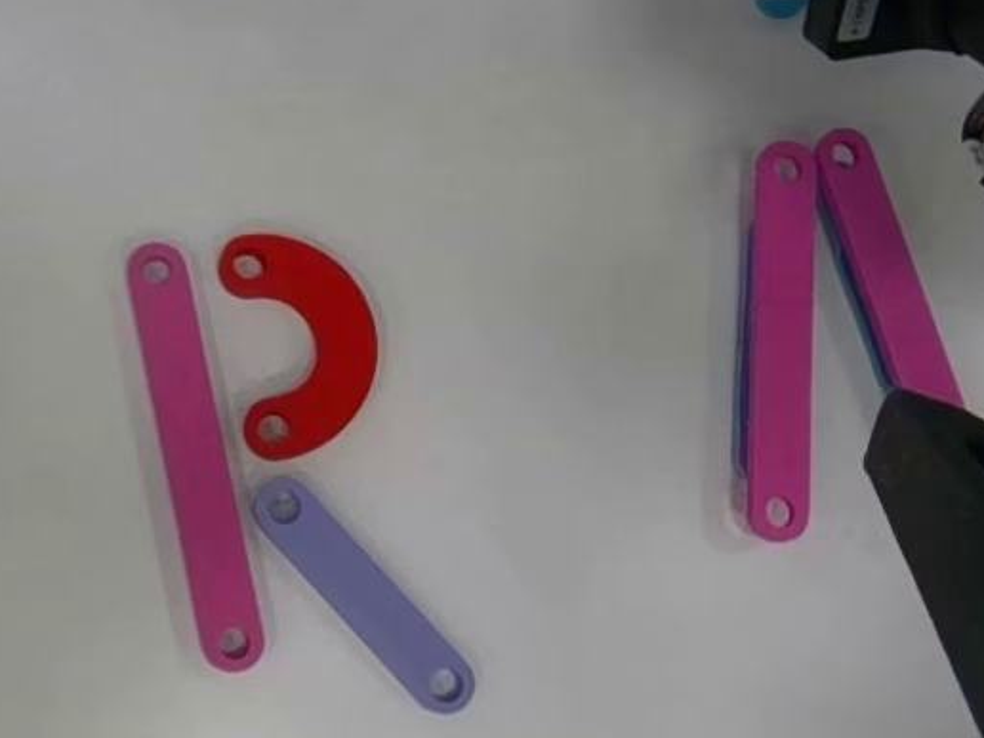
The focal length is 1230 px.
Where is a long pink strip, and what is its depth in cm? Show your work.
Position in the image: (775, 401)
Edge pixels: (773, 540), (783, 144)
Apparent size = √((783 − 773)² + (540 − 144)²) = 396 px
True size ≈ 13.2 cm
Distance from the camera = focal length × true size / apparent size = 1230 × 13.2 / 396 = 41.0 cm
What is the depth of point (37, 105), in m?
0.375
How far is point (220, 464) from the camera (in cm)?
36.2
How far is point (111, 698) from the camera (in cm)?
35.4
